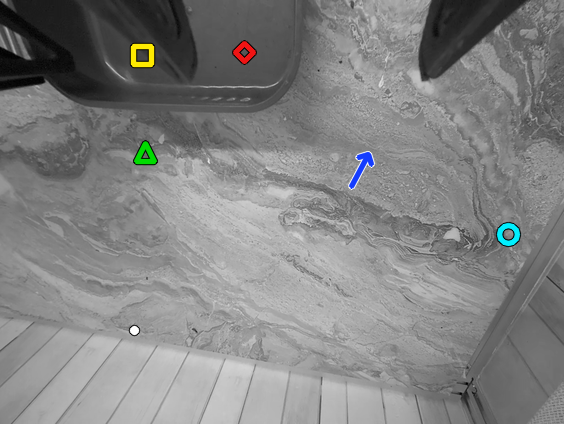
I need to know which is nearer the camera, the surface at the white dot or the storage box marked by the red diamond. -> The storage box marked by the red diamond
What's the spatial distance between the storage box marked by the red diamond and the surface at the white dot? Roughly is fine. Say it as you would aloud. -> Forty-nine centimetres
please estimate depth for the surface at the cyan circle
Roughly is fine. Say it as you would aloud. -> Twenty-seven centimetres
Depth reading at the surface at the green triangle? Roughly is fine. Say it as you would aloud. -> Thirty-two centimetres
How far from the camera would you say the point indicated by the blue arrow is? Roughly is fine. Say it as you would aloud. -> Twenty-six centimetres
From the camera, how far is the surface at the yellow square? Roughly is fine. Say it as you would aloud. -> Twenty-six centimetres
